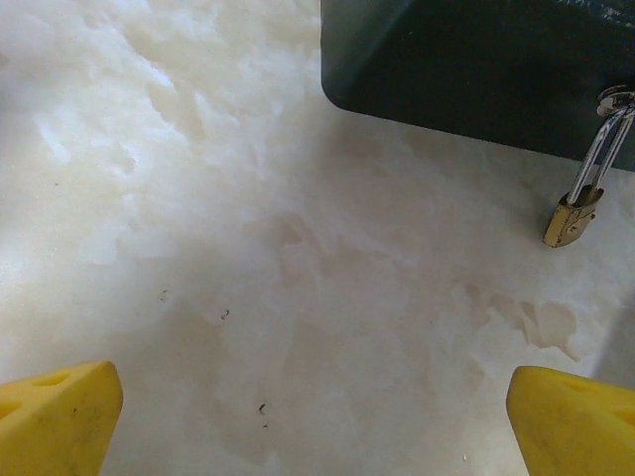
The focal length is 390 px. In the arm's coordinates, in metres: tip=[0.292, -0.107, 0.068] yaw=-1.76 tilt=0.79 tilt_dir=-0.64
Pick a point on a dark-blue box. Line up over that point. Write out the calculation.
Dark-blue box: at (476, 59)
Going straight down, the gripper lands at: (252, 366)
Gap right in the image ≈ 0.065 m
Gap up in the image ≈ 0.112 m
Image right, in the arm's axes = (cos(yaw), sin(yaw)) = (cos(-1.76), sin(-1.76)) = (-0.188, -0.982)
Image up, in the arm's axes = (-sin(yaw), cos(yaw)) = (0.982, -0.188)
Move = gap right * image right + gap up * image up = 0.065 * (-0.188, -0.982) + 0.112 * (0.982, -0.188) = (0.098, -0.085) m
Goal = tip + move = (0.292, -0.107) + (0.098, -0.085) = (0.390, -0.192) m
Length of the move = sqrt(0.098^2 + (-0.085)^2) = 0.130 m
Already lined up (within 0.02 m)? 0.130 >= 0.02, so no
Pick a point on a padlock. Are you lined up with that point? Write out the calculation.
Padlock: at (571, 220)
Going straight down, the gripper lands at: (252, 366)
Gap right in the image ≈ 0.153 m
Gap up in the image ≈ 0.068 m
Image right, in the arm's axes = (cos(yaw), sin(yaw)) = (cos(-1.76), sin(-1.76)) = (-0.188, -0.982)
Image up, in the arm's axes = (-sin(yaw), cos(yaw)) = (0.982, -0.188)
Move = gap right * image right + gap up * image up = 0.153 * (-0.188, -0.982) + 0.068 * (0.982, -0.188) = (0.038, -0.163) m
Goal = tip + move = (0.292, -0.107) + (0.038, -0.163) = (0.330, -0.270) m
Length of the move = sqrt(0.038^2 + (-0.163)^2) = 0.167 m
Lined up (within 0.02 m)? 0.167 >= 0.02, so no
